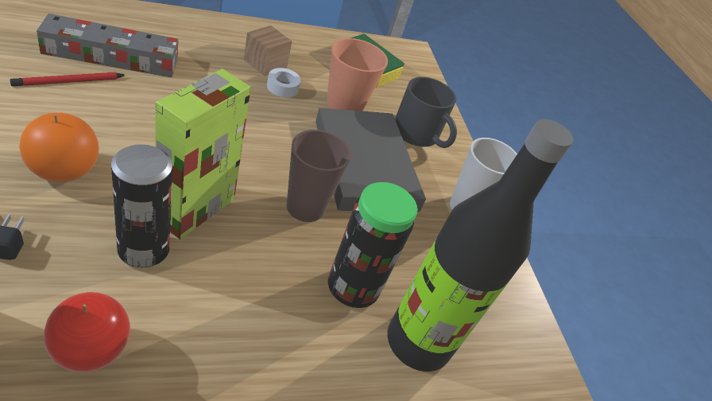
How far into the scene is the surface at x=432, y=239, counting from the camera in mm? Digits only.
734
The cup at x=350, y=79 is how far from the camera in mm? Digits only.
811
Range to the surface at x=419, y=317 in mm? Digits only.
548
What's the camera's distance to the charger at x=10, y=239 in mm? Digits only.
549
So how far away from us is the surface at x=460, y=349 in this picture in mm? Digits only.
627
